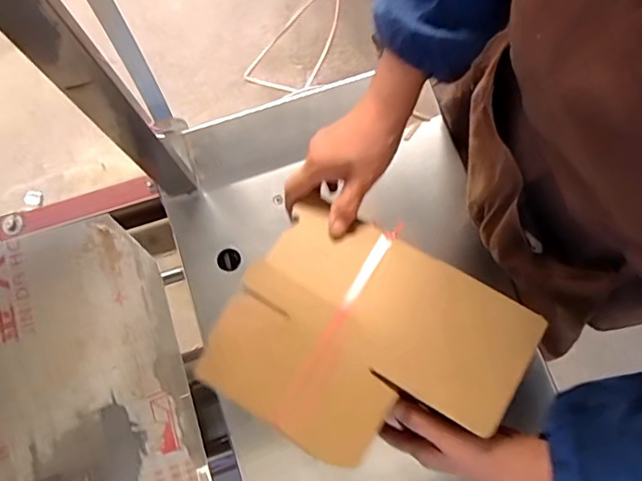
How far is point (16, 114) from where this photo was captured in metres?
1.441

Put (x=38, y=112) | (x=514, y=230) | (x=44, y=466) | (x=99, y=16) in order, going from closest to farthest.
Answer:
(x=514, y=230)
(x=44, y=466)
(x=99, y=16)
(x=38, y=112)

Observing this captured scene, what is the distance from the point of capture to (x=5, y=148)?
1.424 meters

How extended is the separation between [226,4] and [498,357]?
142.0 cm

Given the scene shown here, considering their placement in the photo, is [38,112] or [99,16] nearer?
[99,16]

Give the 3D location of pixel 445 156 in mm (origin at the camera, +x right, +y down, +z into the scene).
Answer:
(179, -120, 728)

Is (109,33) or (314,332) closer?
(314,332)

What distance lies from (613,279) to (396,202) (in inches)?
13.69

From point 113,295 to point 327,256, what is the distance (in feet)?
1.192

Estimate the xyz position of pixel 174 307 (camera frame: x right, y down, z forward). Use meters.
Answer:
(-0.379, 0.175, 1.340)

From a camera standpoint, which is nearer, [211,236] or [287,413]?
[287,413]

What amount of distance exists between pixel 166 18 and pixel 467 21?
1.299 meters

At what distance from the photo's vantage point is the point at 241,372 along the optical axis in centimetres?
44.5

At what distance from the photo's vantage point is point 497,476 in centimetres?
40.3

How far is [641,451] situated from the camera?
0.363m

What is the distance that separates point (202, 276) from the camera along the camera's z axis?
0.680 metres

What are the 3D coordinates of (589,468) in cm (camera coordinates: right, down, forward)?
(20.6, 17.5, 37.7)

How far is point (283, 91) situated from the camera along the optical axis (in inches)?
57.87

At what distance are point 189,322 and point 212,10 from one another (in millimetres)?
899

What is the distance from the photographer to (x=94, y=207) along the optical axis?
126.4 centimetres

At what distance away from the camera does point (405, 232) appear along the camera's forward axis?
0.730 m

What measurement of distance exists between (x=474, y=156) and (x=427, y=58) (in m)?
0.166

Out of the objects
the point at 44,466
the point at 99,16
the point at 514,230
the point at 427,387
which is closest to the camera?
the point at 427,387
